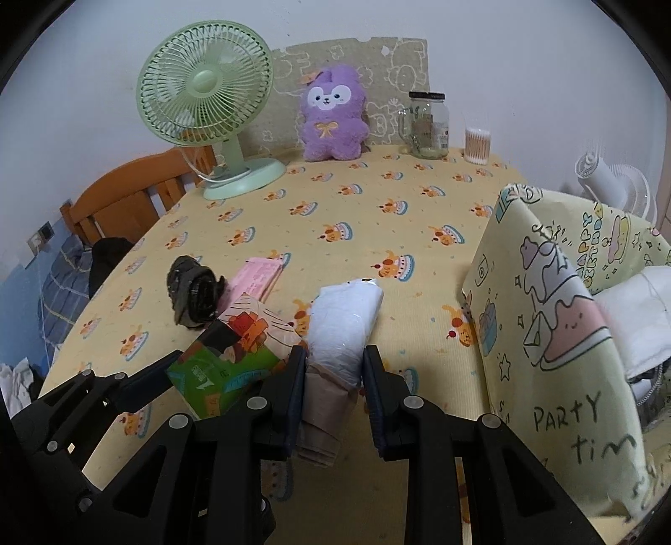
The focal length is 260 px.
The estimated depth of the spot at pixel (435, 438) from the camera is 60 millimetres.
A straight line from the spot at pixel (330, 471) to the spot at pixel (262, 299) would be 144 millimetres long.
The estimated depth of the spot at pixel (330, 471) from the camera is 114 millimetres.
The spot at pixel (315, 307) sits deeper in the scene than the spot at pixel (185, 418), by 70 millimetres.
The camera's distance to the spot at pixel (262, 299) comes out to 212 millimetres.
